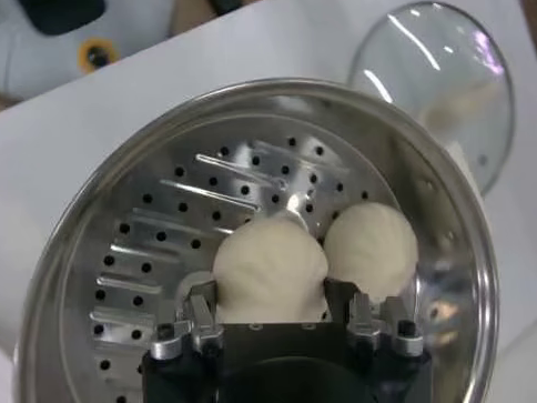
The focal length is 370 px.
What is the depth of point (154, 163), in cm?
24.7
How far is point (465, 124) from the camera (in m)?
0.513
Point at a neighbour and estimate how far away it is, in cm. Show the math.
Pixel: (373, 250)
Opposite edges: (332, 224), (414, 273)
Span in pixels = √((414 − 332)² + (273 − 224)²) = 96 px
Real span ≈ 6.8 cm
Distance from the camera = focal length × real span / span in pixels = 370 × 6.8 / 96 = 26.2 cm
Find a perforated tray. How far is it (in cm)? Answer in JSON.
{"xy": [165, 233], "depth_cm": 25.4}
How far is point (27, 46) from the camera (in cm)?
79.0
